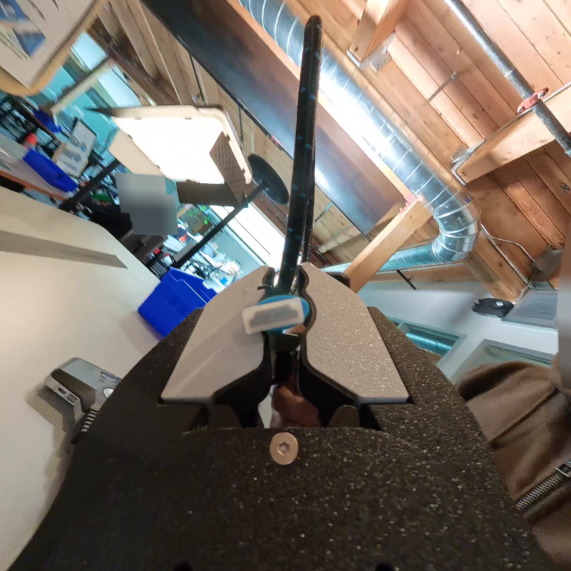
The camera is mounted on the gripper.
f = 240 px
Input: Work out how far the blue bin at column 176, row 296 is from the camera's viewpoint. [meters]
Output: 0.45 metres
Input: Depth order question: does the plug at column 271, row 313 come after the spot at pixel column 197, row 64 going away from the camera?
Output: Nope
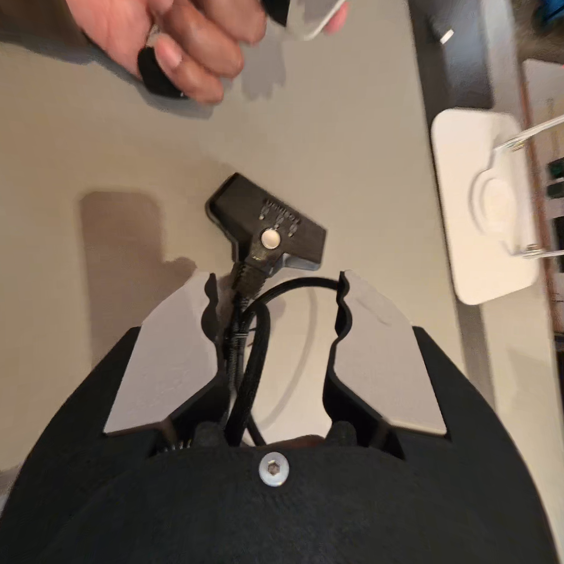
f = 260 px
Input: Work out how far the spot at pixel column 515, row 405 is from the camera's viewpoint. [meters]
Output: 0.34 metres
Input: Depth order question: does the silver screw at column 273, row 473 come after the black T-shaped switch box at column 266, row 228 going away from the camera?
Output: Nope
